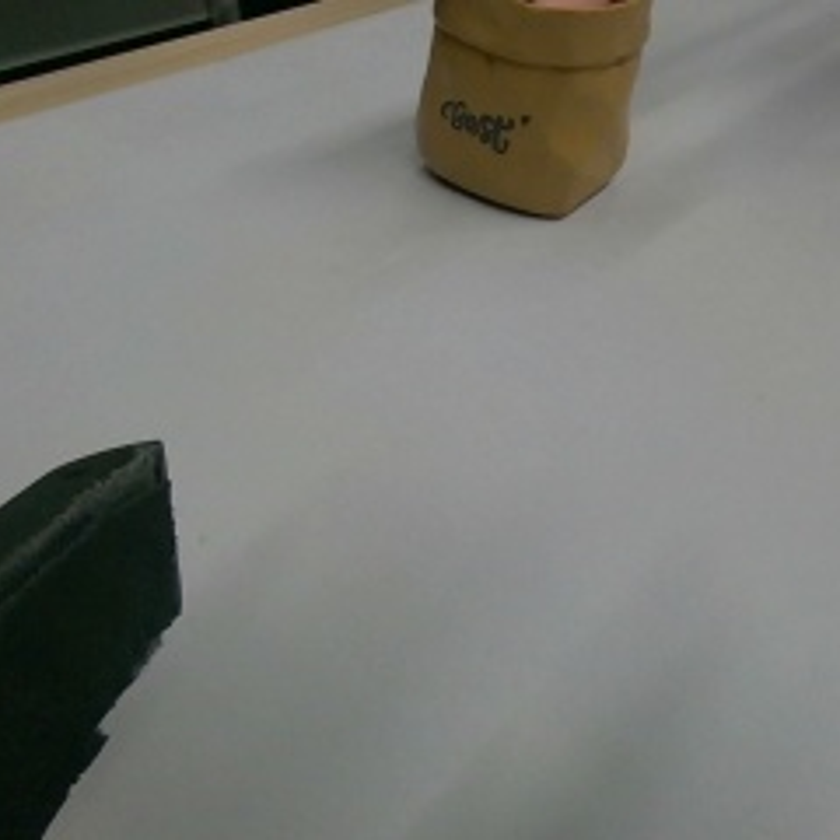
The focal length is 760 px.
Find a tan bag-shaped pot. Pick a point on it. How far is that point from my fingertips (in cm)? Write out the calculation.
Where the fingertips would meet: pixel (540, 470), depth ≈ 11.4 cm
Tan bag-shaped pot: pixel (530, 78), depth ≈ 26.0 cm
Ahead = object depth − fingertip depth = 26.0 − 11.4 = 14.6 cm
Right of the fingertips ≈ 0.9 cm
Down from the fingertips ≈ -12.5 cm
Total distance = √(ahead² + right² + down²) = √(14.6² + 0.9² + (-12.5)²) = 19.2 cm
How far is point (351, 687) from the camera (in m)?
0.158
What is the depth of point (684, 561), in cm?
18.5
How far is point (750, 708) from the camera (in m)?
0.159
